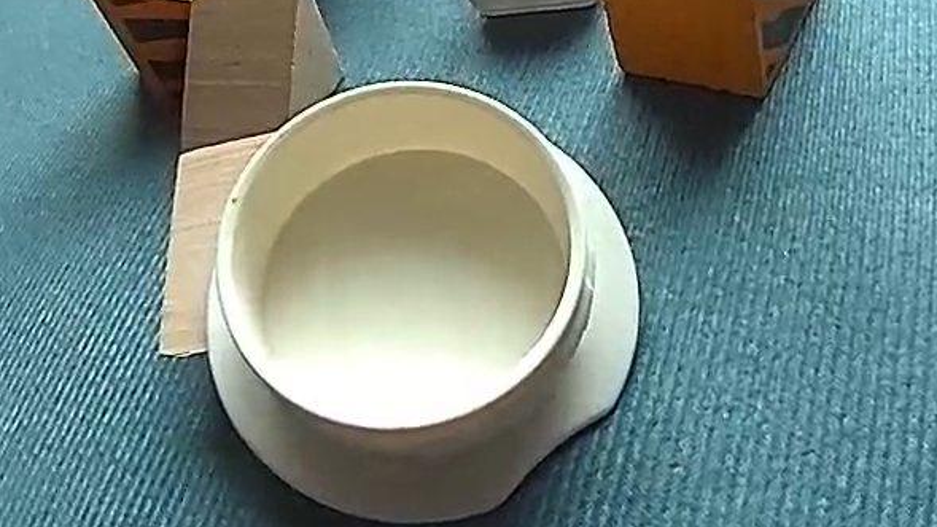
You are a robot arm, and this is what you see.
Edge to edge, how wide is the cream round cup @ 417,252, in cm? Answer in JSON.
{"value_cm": 6.0}
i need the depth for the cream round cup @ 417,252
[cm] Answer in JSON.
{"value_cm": 13.7}
